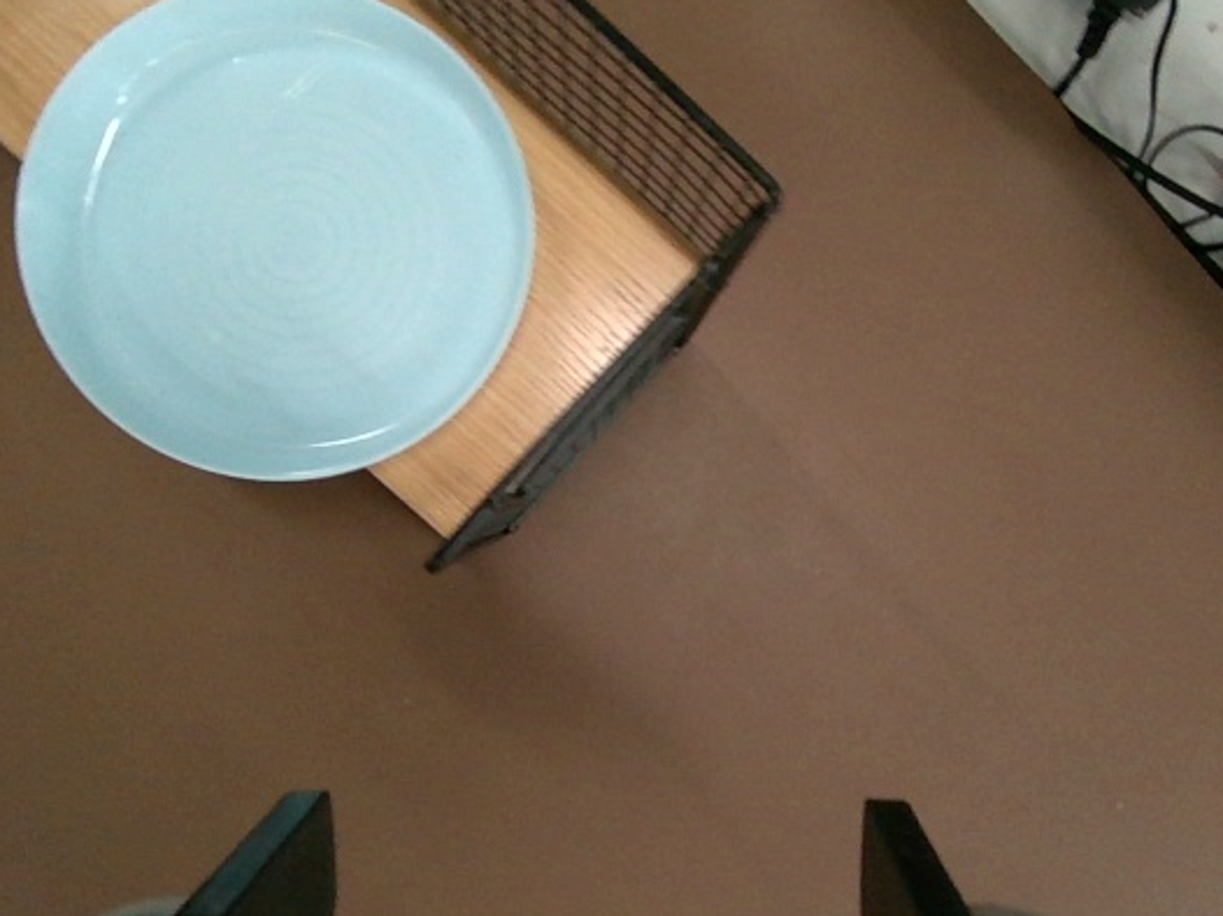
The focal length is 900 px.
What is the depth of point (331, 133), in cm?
34.4
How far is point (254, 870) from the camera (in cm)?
12.3
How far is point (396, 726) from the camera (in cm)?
50.8
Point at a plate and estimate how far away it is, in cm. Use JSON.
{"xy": [275, 224], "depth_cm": 34.3}
